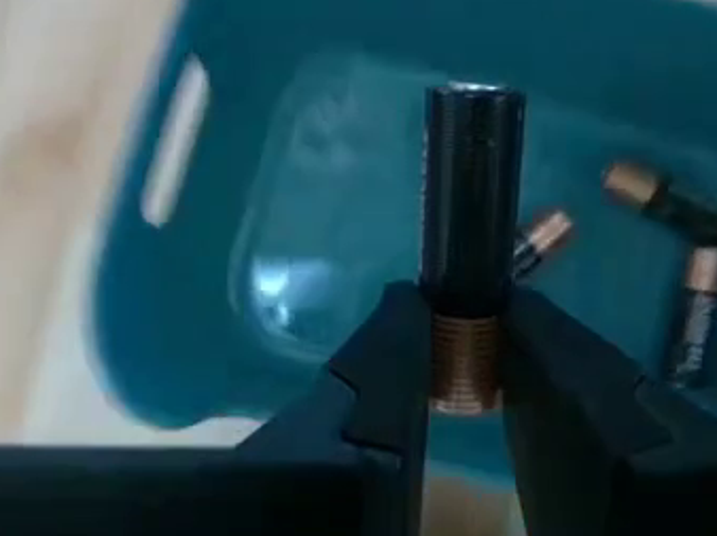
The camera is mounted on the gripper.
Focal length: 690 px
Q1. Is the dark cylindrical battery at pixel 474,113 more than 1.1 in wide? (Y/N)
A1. N

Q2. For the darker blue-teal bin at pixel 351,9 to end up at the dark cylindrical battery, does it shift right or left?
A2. right

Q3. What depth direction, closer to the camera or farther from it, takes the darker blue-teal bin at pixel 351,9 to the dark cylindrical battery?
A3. closer

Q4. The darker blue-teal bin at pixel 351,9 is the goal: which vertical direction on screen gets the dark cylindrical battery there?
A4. up

